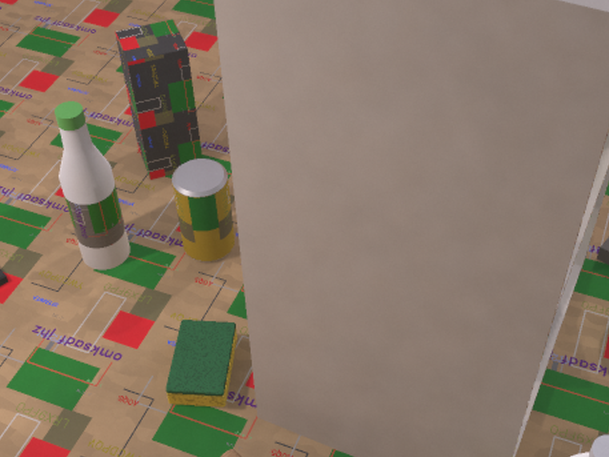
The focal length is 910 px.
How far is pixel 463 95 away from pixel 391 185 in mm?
106

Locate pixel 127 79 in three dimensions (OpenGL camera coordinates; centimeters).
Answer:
(-22.7, 19.1, -117.1)

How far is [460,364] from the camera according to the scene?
76.4 centimetres

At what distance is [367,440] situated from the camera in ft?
3.017

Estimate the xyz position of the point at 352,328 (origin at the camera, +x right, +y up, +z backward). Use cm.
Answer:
(4.2, -8.8, -79.8)

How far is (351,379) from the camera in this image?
2.805 feet

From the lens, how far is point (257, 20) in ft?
1.989

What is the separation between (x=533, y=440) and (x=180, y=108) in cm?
60.0

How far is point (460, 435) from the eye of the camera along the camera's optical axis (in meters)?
0.837

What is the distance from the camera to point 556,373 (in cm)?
102.1

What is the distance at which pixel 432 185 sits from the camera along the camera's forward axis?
25.10 inches

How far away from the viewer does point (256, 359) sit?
2.975 ft

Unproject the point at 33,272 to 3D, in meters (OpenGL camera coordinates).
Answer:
(-0.337, -0.055, -1.141)

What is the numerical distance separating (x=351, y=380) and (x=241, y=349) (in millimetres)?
229

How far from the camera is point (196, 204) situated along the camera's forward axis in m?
1.069
